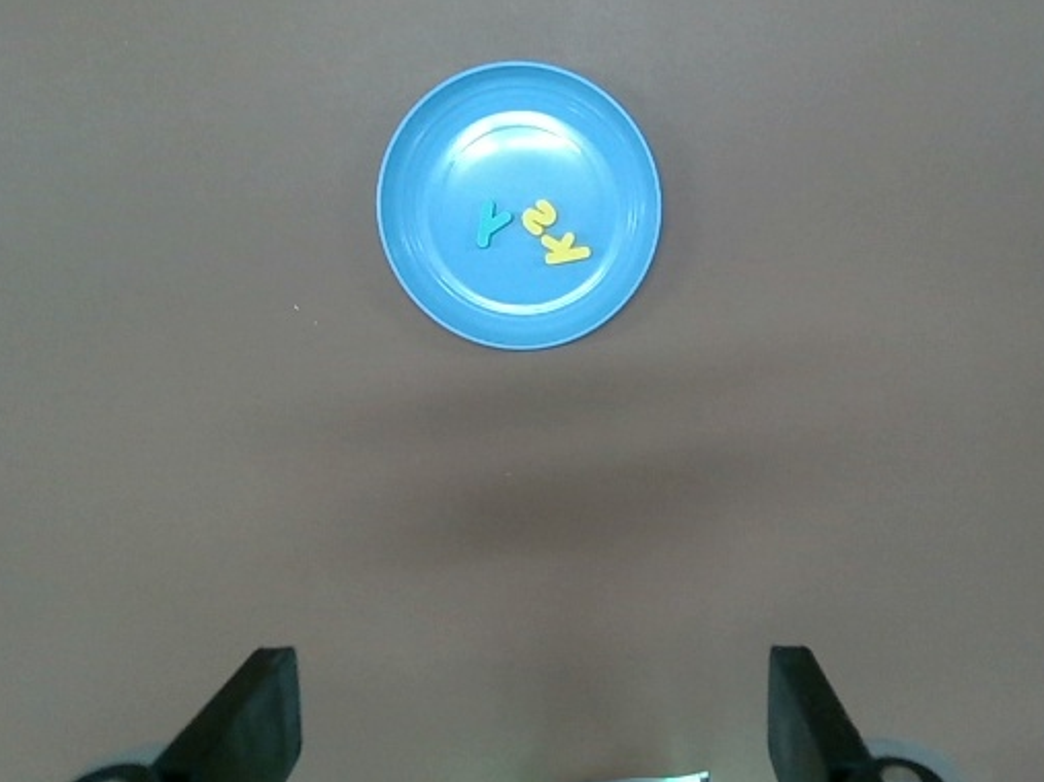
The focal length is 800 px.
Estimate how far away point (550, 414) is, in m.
0.612
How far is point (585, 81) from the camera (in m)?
0.538
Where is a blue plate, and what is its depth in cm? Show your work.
Pixel: (519, 204)
Opposite edges: (518, 62), (518, 348)
Size in pixels = 348 − 62 = 286 px
Real size ≈ 19.8 cm
Distance from the camera = focal length × real size ÷ size in pixels = 800 × 19.8 ÷ 286 = 55.4 cm
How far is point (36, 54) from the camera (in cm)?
54.6
